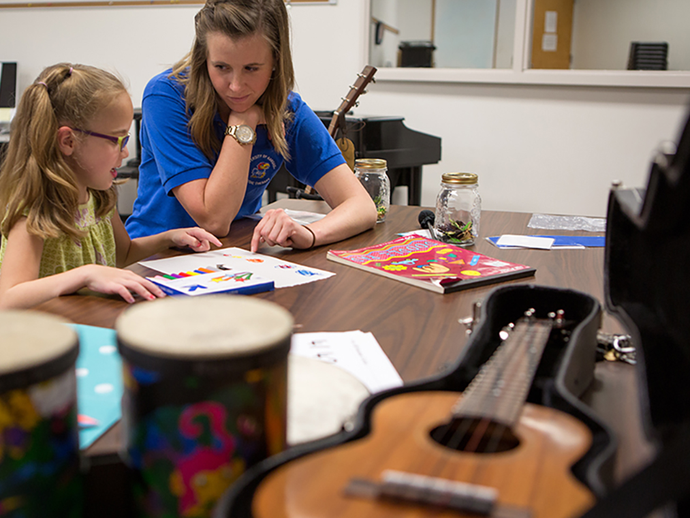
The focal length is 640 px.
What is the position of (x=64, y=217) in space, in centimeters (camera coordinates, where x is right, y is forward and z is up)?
(-56, 126, 8)

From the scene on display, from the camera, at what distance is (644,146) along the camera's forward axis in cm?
366

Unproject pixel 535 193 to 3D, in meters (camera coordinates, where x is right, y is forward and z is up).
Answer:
(1.17, 3.98, 0.41)

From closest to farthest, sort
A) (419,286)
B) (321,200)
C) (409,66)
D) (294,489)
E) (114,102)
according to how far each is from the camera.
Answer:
(294,489) → (419,286) → (114,102) → (321,200) → (409,66)

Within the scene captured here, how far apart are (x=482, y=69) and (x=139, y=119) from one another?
220 centimetres

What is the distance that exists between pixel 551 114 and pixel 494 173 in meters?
0.48

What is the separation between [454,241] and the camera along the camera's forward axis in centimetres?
143

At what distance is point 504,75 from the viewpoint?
3.82 m

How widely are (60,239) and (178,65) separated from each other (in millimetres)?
573

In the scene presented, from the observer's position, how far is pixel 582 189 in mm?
3847

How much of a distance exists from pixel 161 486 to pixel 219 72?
1.26 metres

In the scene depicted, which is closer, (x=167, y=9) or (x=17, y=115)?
(x=17, y=115)

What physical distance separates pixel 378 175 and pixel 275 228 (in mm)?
494

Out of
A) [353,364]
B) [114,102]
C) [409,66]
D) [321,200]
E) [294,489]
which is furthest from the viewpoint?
[409,66]

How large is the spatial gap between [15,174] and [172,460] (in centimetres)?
105

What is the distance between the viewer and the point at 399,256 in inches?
50.0

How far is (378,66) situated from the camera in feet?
13.9

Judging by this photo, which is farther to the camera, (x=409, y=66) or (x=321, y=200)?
(x=409, y=66)

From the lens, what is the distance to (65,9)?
456 centimetres

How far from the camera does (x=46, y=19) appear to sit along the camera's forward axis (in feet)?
15.1

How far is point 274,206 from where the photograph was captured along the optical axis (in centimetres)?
190

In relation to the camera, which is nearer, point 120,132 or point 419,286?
point 419,286

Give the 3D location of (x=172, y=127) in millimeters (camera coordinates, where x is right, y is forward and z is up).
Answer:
(-415, 1527, 317)
